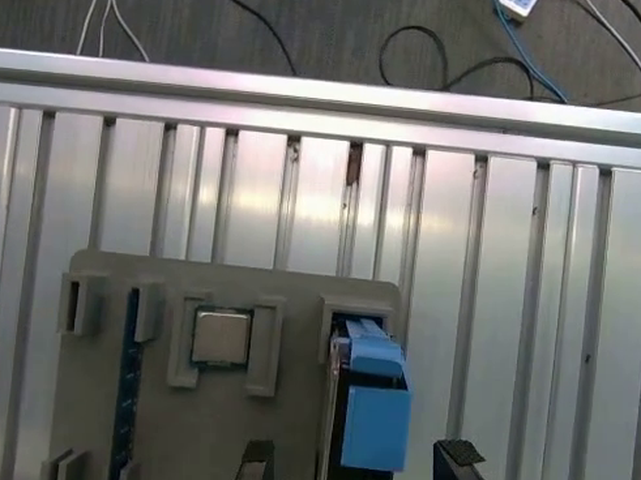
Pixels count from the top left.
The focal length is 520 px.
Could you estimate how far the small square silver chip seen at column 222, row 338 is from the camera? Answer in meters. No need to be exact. 0.31 m
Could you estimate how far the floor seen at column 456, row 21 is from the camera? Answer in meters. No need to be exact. 1.20 m
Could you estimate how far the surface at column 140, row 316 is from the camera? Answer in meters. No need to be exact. 0.30 m
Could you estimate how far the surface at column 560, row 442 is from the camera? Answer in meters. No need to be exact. 0.32 m
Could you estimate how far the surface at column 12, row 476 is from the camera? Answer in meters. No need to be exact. 0.32 m
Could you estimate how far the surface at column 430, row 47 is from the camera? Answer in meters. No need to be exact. 1.19 m
